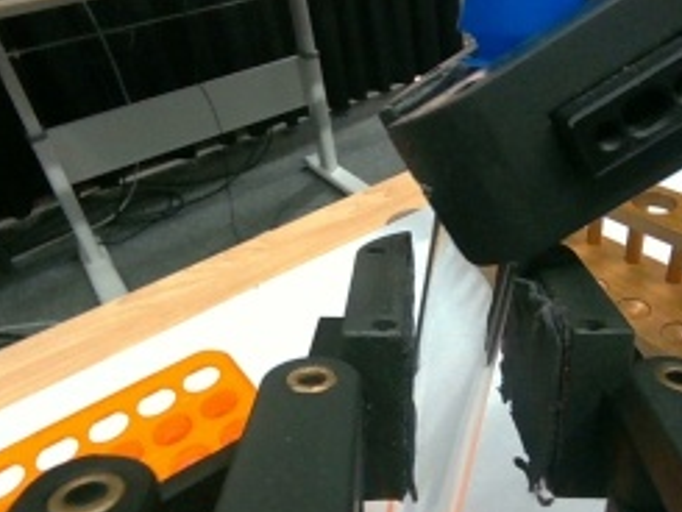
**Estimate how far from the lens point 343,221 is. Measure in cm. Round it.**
54 cm

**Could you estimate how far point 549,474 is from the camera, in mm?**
78 mm

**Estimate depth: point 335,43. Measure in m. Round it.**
2.37 m

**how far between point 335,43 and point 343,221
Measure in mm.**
1990 mm

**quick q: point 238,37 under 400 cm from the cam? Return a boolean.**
True

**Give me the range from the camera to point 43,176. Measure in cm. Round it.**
210 cm

